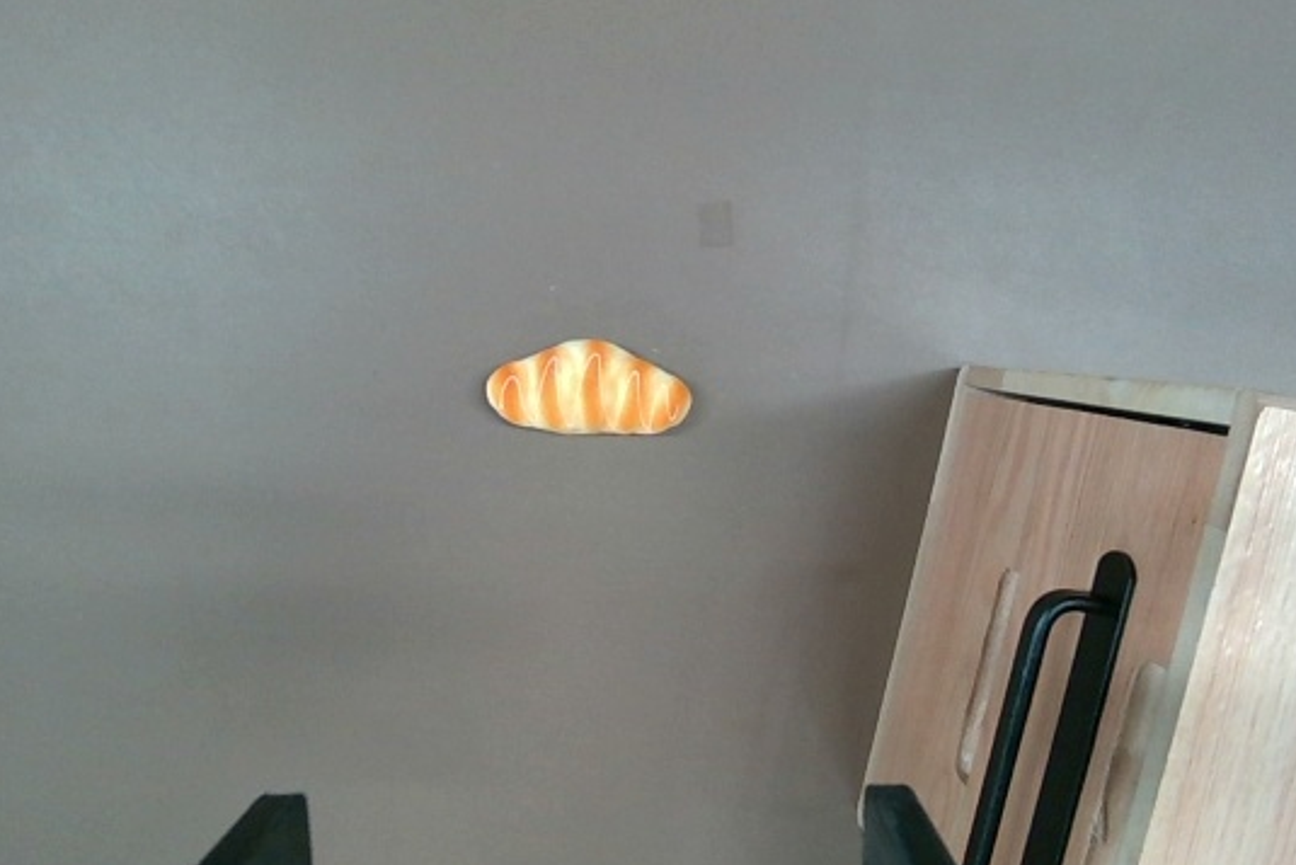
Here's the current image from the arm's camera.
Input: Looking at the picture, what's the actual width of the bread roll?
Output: About 0.062 metres.
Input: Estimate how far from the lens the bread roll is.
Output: About 0.611 metres.
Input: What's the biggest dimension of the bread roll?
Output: About 0.134 metres, I think.
